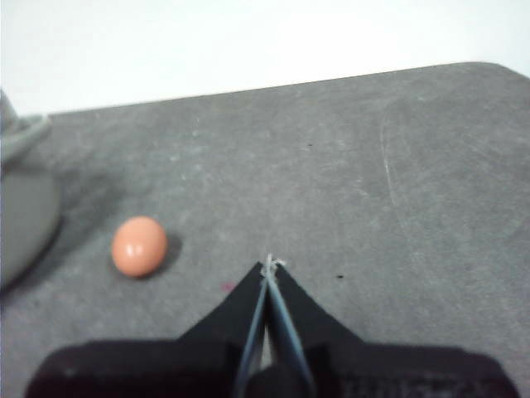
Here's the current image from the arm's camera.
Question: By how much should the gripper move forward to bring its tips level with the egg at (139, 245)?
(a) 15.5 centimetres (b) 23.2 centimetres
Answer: a

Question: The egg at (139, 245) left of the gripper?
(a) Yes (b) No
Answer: a

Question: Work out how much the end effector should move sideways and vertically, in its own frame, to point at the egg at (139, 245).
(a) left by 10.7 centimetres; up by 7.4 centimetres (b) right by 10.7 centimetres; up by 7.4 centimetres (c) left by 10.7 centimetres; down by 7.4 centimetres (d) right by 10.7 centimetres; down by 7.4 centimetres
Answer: c

